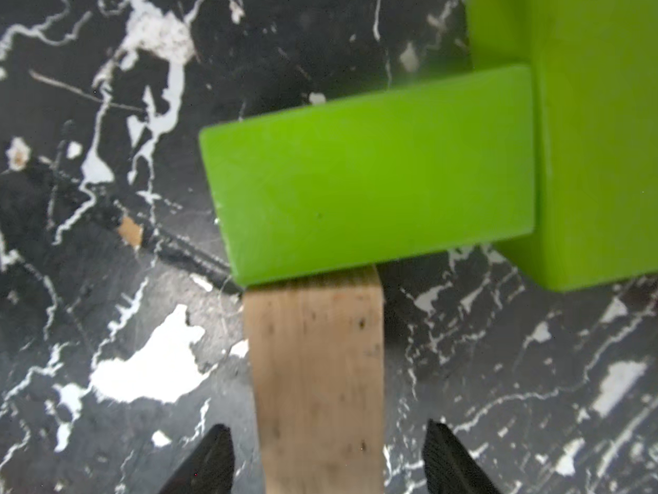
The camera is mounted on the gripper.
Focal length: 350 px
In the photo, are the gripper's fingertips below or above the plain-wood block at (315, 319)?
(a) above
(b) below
(b) below
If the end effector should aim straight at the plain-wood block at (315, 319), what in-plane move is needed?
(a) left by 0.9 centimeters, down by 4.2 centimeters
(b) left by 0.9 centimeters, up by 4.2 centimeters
(b) left by 0.9 centimeters, up by 4.2 centimeters
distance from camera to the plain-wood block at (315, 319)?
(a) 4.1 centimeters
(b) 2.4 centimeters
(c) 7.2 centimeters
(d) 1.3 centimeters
(c) 7.2 centimeters
